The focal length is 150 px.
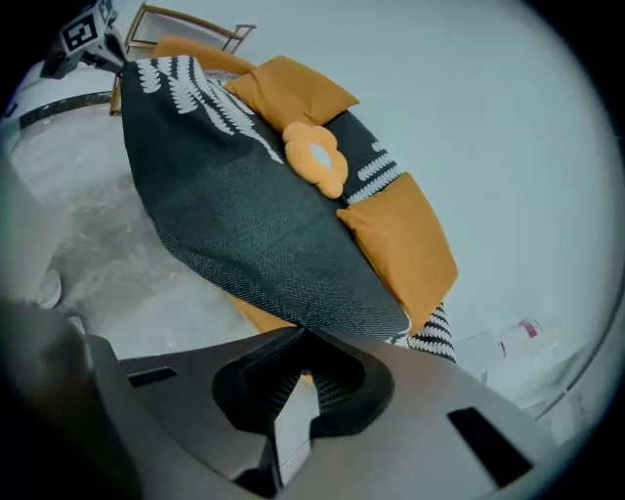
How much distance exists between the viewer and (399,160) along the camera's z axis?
1.645 feet

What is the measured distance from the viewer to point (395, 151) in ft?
1.598

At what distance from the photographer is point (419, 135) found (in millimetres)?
401

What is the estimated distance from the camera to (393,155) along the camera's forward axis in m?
0.501

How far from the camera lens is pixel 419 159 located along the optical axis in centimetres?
45.8

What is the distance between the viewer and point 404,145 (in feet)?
1.489

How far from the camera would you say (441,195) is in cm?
48.8
